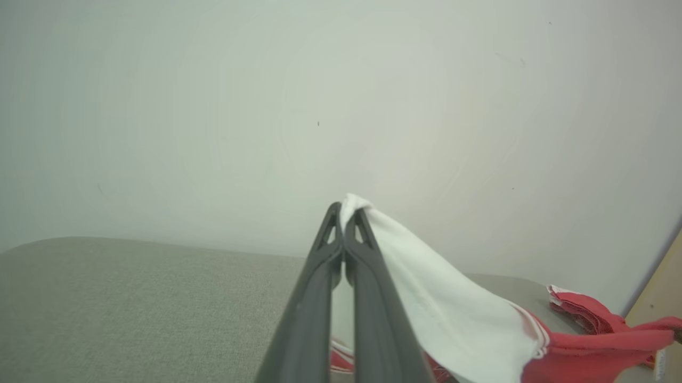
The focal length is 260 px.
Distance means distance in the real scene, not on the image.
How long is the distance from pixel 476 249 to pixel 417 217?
23.1 cm

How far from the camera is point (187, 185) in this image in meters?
0.555

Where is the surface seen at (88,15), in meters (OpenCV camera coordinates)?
(-0.461, -0.342, 0.432)

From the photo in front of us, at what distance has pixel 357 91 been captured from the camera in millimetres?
559

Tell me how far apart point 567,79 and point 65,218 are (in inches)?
49.04

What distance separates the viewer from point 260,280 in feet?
1.225

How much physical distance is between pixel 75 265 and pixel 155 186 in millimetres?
264

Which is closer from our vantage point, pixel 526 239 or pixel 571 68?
pixel 571 68

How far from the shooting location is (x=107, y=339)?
236 mm

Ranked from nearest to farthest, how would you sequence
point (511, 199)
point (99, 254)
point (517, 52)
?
point (99, 254) → point (517, 52) → point (511, 199)

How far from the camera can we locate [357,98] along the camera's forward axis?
0.563 m

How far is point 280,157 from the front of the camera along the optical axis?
57.3 cm

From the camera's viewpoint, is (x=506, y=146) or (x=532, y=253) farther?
(x=532, y=253)

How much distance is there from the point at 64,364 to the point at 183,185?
15.95 inches

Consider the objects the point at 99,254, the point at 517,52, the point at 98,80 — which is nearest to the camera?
the point at 99,254

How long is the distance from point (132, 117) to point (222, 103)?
0.179 metres

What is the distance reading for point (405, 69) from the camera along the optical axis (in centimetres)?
56.3

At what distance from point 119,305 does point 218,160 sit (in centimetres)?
34.5

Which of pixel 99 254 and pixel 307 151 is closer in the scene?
pixel 99 254

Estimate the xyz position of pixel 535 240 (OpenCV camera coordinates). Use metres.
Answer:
(0.611, 0.121, 0.791)

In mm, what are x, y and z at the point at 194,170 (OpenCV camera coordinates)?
(-317, -69, 548)

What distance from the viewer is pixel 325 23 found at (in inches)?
19.97

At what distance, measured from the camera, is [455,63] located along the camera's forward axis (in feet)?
1.894
